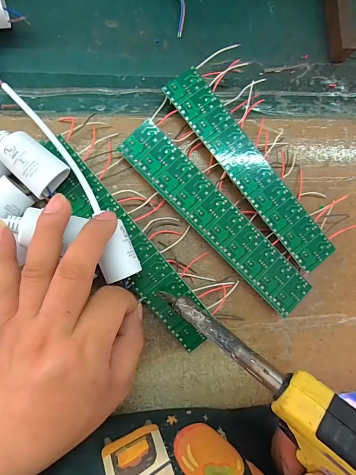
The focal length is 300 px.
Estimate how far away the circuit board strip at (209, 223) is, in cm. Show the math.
Endpoints: (131, 133), (299, 302)
Actual size: about 20.4 cm
Apparent size = sqrt((299 - 131)^2 + (302 - 133)^2) = 238 px
Distance = focal length * actual size / apparent size = 300 * 20.4 / 238 = 25.7 cm
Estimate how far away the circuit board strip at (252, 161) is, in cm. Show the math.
Endpoints: (176, 76), (322, 262)
Actual size: about 20.6 cm
Apparent size = sqrt((322 - 176)^2 + (262 - 76)^2) = 236 px
Distance = focal length * actual size / apparent size = 300 * 20.6 / 236 = 26.2 cm
